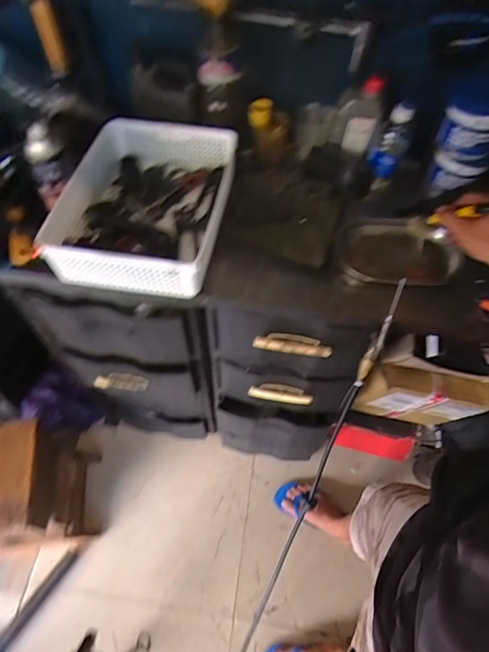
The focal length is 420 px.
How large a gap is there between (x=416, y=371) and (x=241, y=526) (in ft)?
2.381

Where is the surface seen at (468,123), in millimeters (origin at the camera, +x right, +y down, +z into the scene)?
(380, -344, 704)

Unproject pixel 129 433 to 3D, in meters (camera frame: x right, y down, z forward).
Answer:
(-0.393, 0.368, 1.421)

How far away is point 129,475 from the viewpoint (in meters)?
1.347

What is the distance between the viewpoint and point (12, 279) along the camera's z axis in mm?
689

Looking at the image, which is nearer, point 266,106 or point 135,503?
point 266,106

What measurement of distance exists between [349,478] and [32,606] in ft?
3.313

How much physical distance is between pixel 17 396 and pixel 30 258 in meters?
0.829

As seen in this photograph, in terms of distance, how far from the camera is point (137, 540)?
1235 millimetres

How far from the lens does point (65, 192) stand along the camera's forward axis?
659mm

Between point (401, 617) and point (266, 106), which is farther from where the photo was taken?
point (266, 106)

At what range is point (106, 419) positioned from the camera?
4.690 feet

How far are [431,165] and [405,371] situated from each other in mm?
443

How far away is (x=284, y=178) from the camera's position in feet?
2.611

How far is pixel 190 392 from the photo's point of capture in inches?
41.24

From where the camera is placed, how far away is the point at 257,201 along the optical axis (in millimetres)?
791

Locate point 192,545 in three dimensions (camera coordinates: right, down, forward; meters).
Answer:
(-0.156, 0.660, 1.246)

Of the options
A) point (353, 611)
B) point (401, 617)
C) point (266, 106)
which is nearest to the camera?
point (401, 617)

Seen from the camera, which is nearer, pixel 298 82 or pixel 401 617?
pixel 401 617

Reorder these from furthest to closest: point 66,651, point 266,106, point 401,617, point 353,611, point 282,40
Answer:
point 353,611 → point 66,651 → point 266,106 → point 282,40 → point 401,617

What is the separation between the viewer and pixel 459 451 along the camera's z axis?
1174mm

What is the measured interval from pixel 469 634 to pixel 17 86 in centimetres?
100.9

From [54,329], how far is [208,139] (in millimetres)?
483
